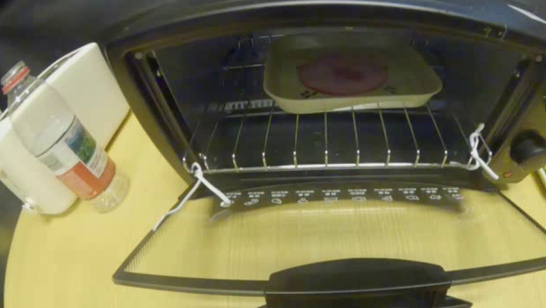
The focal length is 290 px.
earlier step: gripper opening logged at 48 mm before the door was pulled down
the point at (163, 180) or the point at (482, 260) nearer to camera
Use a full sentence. Between the point at (163, 180) and the point at (482, 260), the one that comes first in depth is the point at (482, 260).
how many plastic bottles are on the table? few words just one bottle
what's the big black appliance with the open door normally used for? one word Cooking
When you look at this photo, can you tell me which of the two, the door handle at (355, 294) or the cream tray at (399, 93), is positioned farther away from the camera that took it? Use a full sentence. Between the door handle at (355, 294) and the cream tray at (399, 93), the more distant from the lens is the cream tray.
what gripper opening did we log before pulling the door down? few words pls 48 mm
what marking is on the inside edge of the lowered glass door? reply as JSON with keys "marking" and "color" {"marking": "row of small icons and text", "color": "white"}
